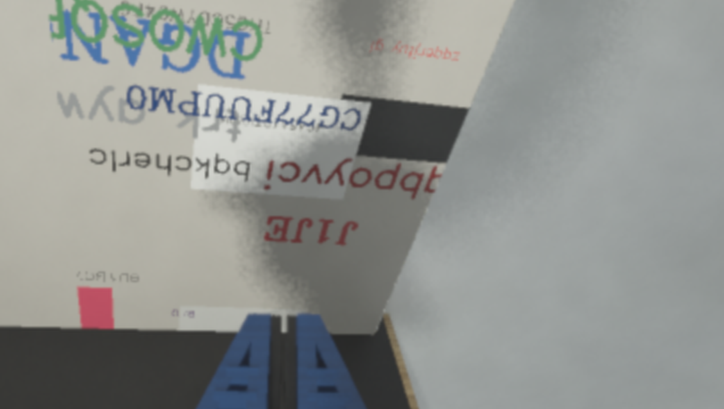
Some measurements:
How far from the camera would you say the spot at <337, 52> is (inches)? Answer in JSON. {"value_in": 10.8}
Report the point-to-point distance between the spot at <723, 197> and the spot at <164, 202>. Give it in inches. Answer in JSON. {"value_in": 60.7}
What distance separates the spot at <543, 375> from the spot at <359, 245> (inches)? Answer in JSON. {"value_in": 67.6}
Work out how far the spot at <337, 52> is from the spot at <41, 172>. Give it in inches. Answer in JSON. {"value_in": 6.7}
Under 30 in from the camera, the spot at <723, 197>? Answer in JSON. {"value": false}
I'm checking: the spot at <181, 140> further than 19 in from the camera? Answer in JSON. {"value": false}
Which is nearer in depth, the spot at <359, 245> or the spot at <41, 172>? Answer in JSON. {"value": "spot at <41, 172>"}
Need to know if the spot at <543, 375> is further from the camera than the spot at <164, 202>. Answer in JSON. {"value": true}
